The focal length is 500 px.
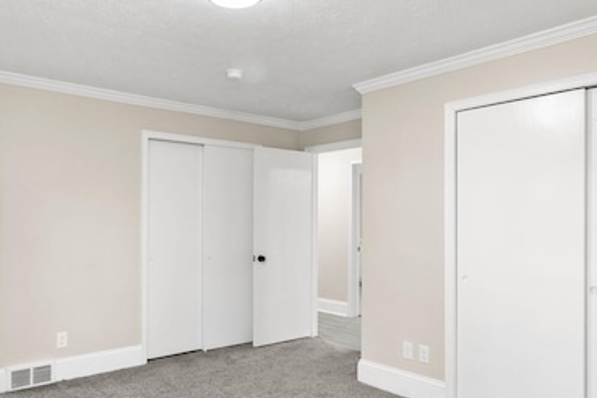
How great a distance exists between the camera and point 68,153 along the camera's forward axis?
408 centimetres

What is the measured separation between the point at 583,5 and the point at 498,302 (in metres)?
1.76

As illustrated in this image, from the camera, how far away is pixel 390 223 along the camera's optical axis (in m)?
3.94

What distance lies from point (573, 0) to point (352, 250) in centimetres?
482

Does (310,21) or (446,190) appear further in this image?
(446,190)

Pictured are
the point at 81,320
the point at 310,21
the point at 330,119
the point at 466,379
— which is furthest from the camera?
the point at 330,119

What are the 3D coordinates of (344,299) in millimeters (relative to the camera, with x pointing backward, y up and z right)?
(-7155, -1441, 642)

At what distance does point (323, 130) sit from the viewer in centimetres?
566

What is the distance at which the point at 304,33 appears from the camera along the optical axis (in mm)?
3070

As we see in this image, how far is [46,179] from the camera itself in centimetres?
395

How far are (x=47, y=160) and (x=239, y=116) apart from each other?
1982 millimetres

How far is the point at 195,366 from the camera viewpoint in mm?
4361

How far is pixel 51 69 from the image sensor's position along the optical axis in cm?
368

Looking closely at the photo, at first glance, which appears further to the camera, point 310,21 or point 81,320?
point 81,320

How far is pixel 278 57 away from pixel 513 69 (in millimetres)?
1508

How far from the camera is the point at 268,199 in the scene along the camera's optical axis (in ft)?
17.2

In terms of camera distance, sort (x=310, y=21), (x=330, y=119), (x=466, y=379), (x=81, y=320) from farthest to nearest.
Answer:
1. (x=330, y=119)
2. (x=81, y=320)
3. (x=466, y=379)
4. (x=310, y=21)

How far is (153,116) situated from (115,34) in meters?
1.64

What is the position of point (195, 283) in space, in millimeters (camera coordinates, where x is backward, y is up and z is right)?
(-4919, -845, -1034)

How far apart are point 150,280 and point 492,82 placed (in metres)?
3.24

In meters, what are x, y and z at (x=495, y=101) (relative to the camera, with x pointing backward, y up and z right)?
(-3.41, 0.62, 1.26)

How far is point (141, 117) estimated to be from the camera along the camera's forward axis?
456cm
